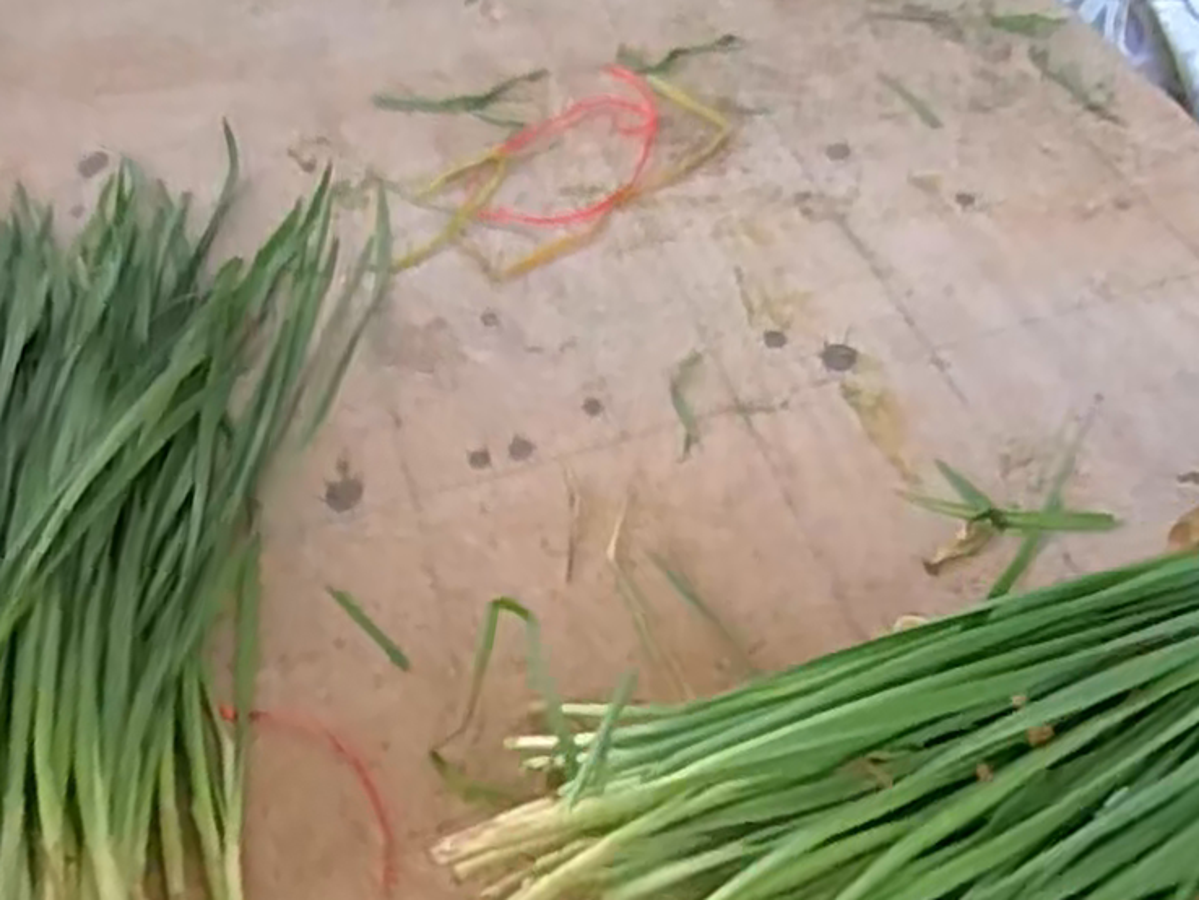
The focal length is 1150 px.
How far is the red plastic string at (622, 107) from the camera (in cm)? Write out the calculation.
Edges: (478, 217), (653, 94)
Actual size: about 12.6 cm
Apparent size = sqrt((653 - 478)^2 + (217 - 94)^2) = 214 px
Depth = focal length * actual size / apparent size = 1150 * 12.6 / 214 = 67.7 cm
